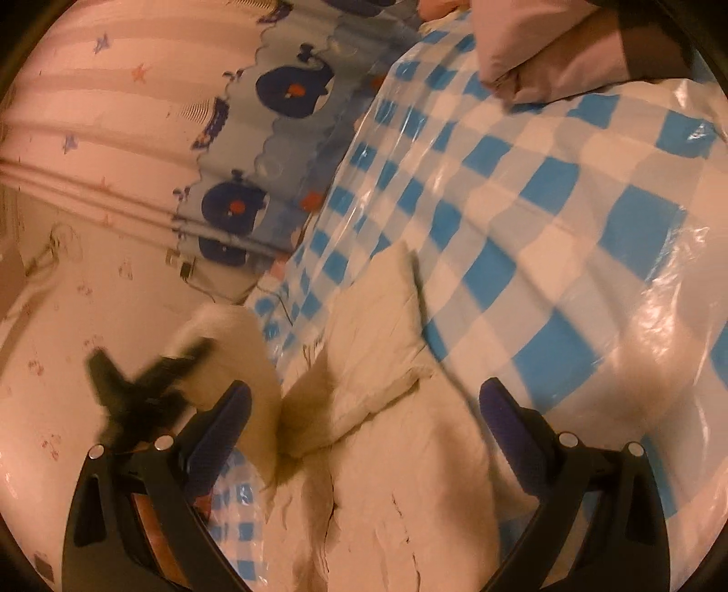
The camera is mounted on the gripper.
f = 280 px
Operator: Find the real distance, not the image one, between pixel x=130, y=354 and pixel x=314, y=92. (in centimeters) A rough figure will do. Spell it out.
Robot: One hundred twenty-five centimetres
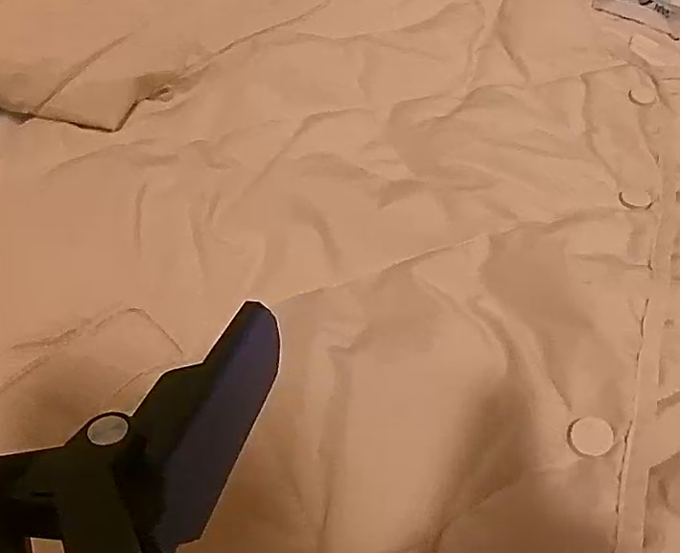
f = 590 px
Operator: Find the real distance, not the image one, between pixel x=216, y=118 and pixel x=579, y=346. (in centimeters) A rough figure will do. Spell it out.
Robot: Eighteen centimetres
